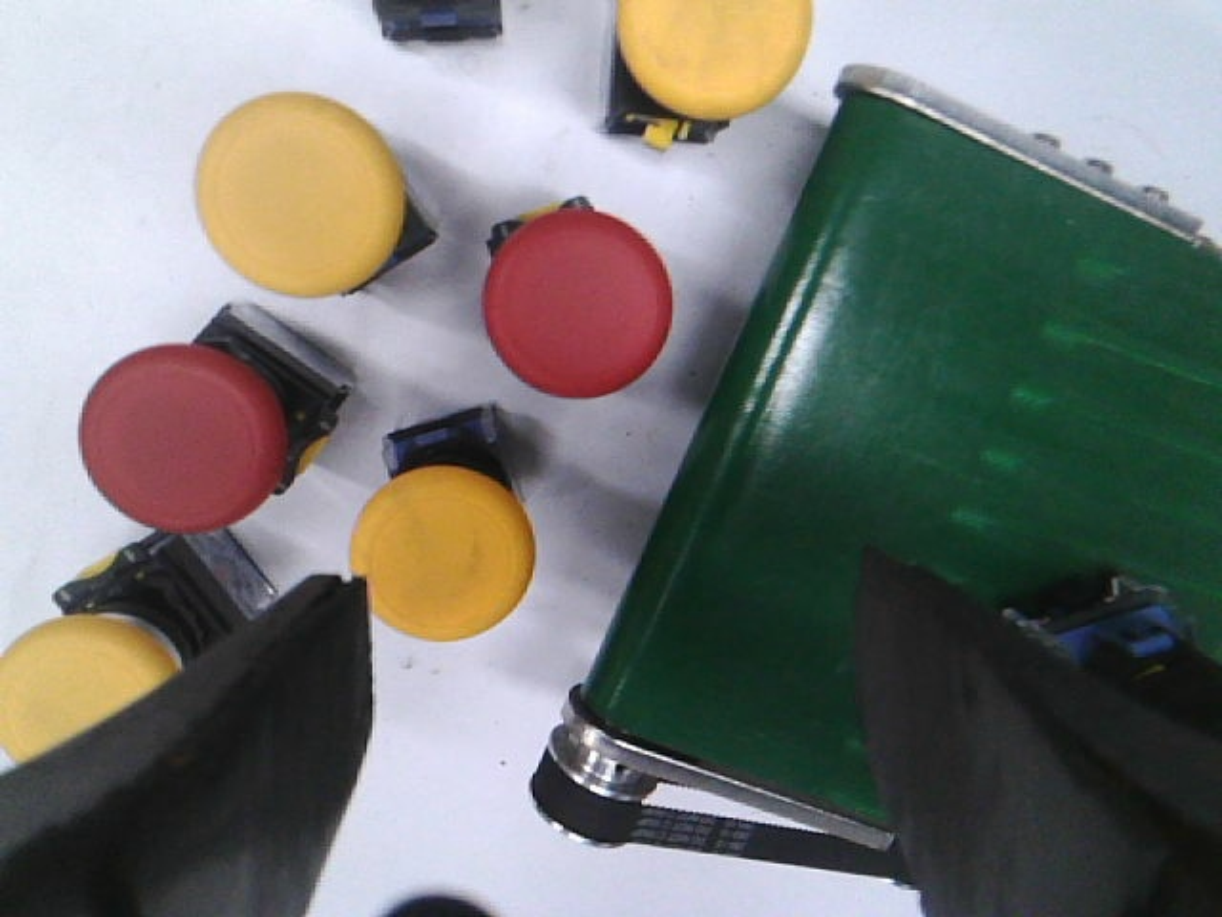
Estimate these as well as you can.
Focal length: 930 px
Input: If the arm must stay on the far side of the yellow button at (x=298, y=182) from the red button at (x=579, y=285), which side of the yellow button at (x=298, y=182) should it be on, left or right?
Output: left
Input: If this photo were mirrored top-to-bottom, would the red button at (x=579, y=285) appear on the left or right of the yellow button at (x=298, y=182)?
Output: right
